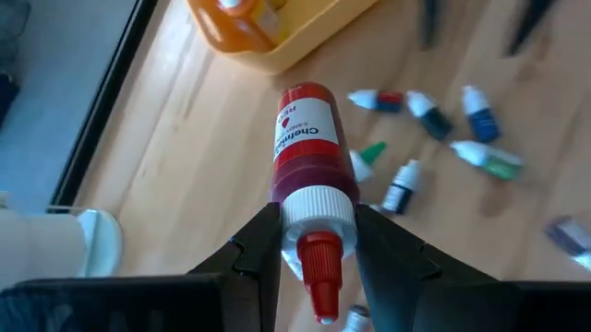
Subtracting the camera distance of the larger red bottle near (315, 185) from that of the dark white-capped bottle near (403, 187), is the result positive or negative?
Positive
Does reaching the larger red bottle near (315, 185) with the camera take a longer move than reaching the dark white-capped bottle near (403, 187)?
No
